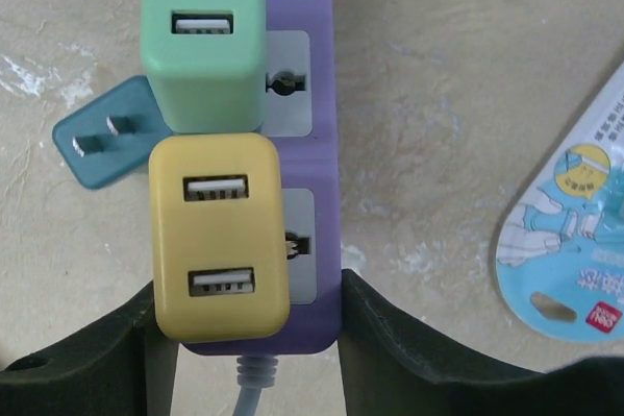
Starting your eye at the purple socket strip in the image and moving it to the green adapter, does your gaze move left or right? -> left
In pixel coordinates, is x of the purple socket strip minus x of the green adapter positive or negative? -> positive
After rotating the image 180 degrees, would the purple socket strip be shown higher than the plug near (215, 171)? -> no
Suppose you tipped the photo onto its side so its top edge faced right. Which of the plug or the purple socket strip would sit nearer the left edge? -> the plug
